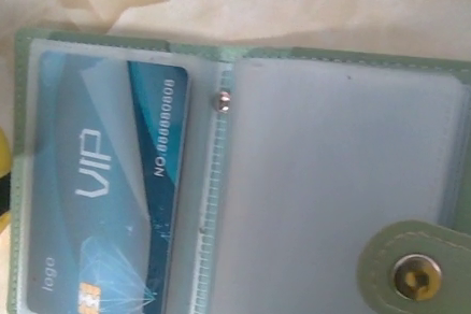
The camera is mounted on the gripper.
**Question:** If this photo were mirrored left to right, would the metal snap stud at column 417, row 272 end up on the right half?
Options: yes | no
**Answer:** no

**Question:** A sideways reach starts at the metal snap stud and ends at the bluish card at column 111, row 115. Which image direction is that, left or right?
Options: left | right
**Answer:** left

**Question:** Suppose two copies of the bluish card at column 111, row 115 slid sideways at the same speed in opposite directions. Which way, left or right, is the one that exits the photo last going?
Options: left | right
**Answer:** right

**Question:** After turning the picture upside down, would the metal snap stud end up nearer the top edge than the bluish card at column 111, row 115?
Options: no | yes
**Answer:** yes

**Question:** Using top-left origin pixel coordinates, which of the bluish card at column 111, row 115 or the metal snap stud has the minimum vertical coordinate?
Options: the metal snap stud | the bluish card
**Answer:** the bluish card

**Question:** Photographed from the same distance, which would take up fewer pixels in the image, the metal snap stud or the bluish card at column 111, row 115?
Options: the metal snap stud | the bluish card
**Answer:** the metal snap stud

